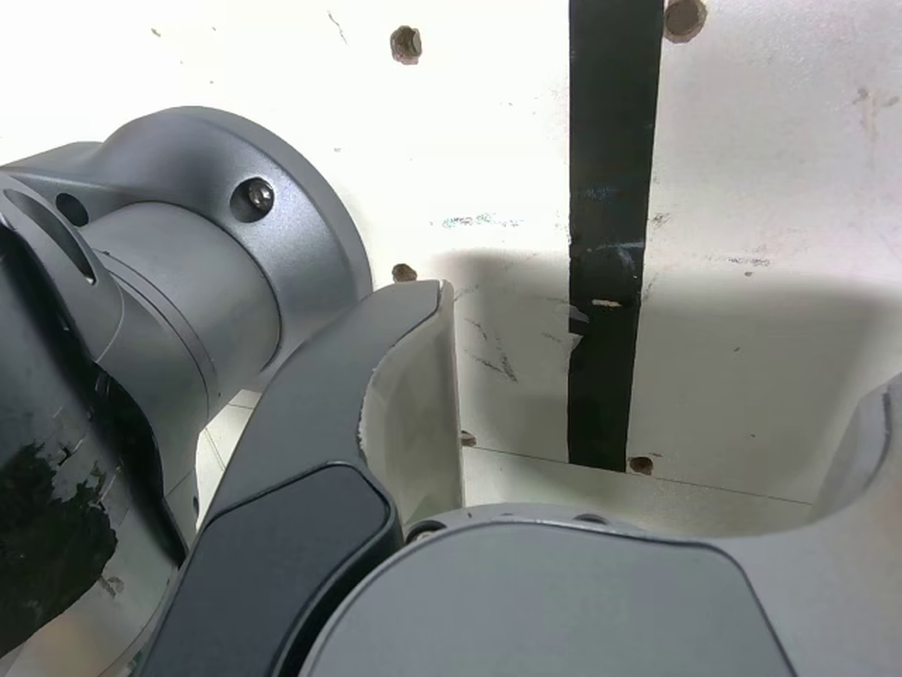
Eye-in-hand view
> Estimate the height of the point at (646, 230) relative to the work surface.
0.0 cm
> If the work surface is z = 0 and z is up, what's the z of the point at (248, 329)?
3.8 cm
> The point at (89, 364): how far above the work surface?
8.3 cm
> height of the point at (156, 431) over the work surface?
7.8 cm
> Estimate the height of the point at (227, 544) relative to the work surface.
11.6 cm
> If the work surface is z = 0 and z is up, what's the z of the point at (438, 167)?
0.0 cm
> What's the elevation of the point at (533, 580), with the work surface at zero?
11.3 cm
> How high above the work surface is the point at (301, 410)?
9.4 cm
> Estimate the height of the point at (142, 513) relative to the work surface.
8.7 cm
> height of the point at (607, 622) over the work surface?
11.6 cm
